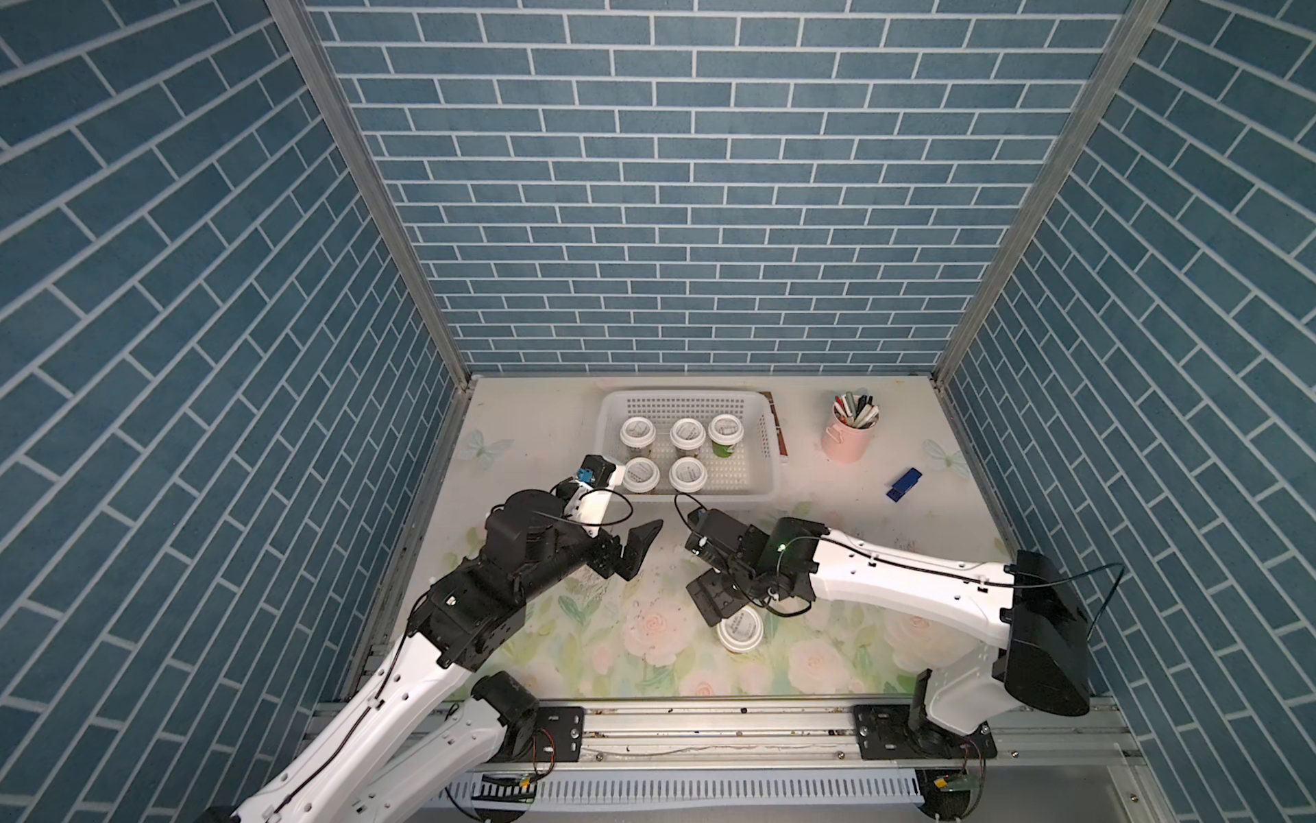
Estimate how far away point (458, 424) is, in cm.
115.2
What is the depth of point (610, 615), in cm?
86.8
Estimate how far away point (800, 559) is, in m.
0.535
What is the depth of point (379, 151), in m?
0.863
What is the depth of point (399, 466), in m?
1.006
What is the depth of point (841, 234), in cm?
98.8
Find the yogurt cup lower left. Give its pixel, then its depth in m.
(638, 433), 1.023 m
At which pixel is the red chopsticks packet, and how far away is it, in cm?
(783, 442), 109.4 cm
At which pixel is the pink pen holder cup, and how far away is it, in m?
(846, 440), 1.014 m
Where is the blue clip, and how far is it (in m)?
(911, 476), 1.030 m
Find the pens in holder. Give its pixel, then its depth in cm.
(861, 412), 102.6 cm
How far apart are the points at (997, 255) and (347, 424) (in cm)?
125.5
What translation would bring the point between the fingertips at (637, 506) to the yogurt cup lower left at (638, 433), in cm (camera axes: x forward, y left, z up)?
33.0, 2.8, 9.0
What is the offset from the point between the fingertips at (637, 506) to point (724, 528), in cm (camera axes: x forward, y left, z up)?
-8.6, -11.3, -1.2
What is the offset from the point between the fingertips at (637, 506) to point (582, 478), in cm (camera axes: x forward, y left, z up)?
-12.9, 4.9, 5.4
